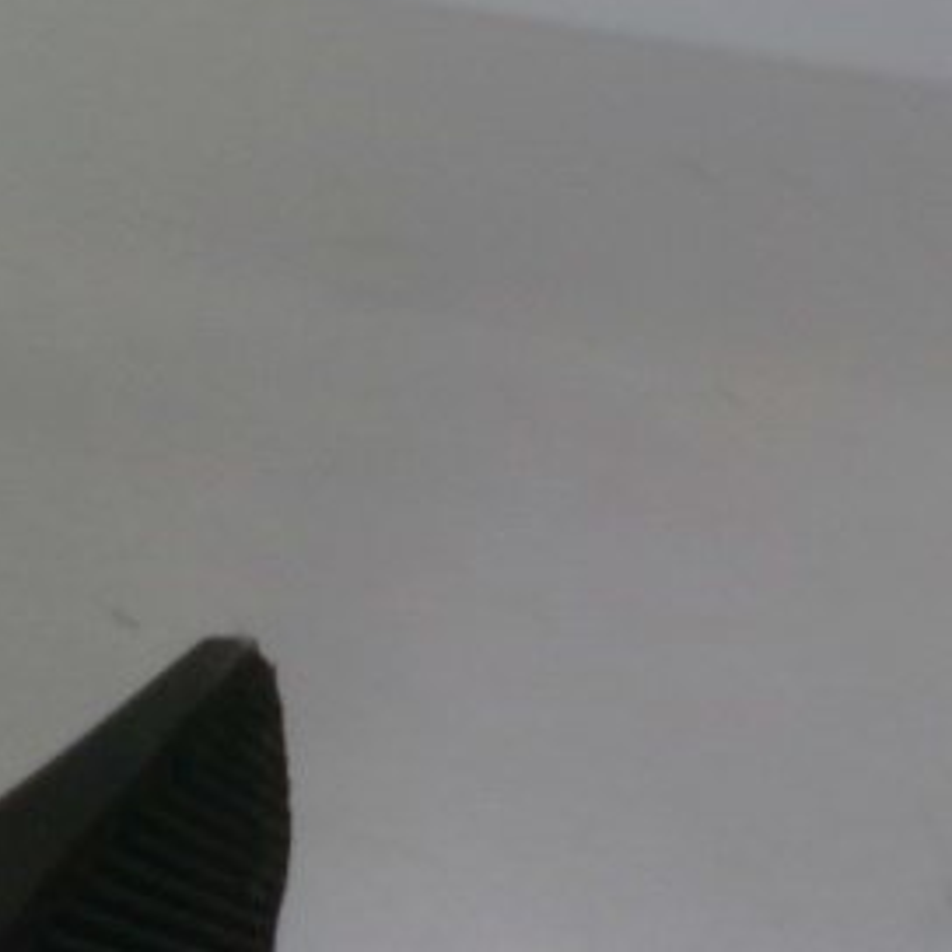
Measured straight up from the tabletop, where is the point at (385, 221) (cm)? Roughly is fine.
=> ~0cm
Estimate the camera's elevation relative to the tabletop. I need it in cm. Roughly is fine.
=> ~33cm
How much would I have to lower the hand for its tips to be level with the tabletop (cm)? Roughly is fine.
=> ~23cm
